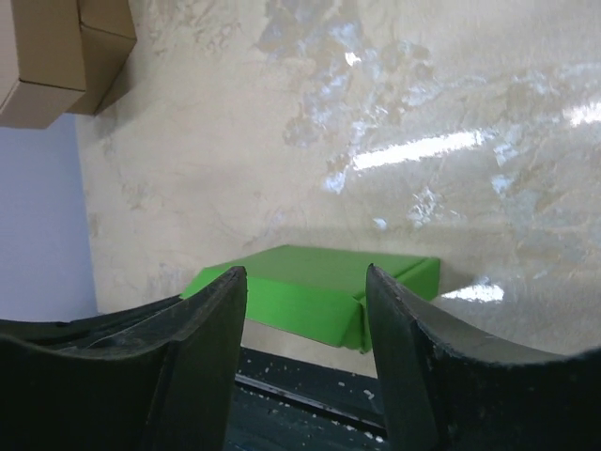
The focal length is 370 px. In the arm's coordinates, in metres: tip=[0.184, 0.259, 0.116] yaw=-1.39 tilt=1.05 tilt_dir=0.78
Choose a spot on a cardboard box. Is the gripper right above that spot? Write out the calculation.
Cardboard box: pixel (42, 72)
Where the gripper would land: (428, 251)
Error right in the image ~ -0.364 m
Error up in the image ~ 0.163 m
Image right, in the arm's axes = (cos(yaw), sin(yaw)) = (cos(-1.39), sin(-1.39)) = (0.180, -0.984)
Image up, in the arm's axes = (-sin(yaw), cos(yaw)) = (0.984, 0.180)
Move = error right * image right + error up * image up = -0.364 * (0.180, -0.984) + 0.163 * (0.984, 0.180) = (0.095, 0.388) m
New position = tip + move = (0.184, 0.259) + (0.095, 0.388) = (0.279, 0.647) m
Length of the move = sqrt(0.095**2 + 0.388**2) = 0.399 m
Lined up (within 0.02 m)? 0.399 >= 0.02, so no
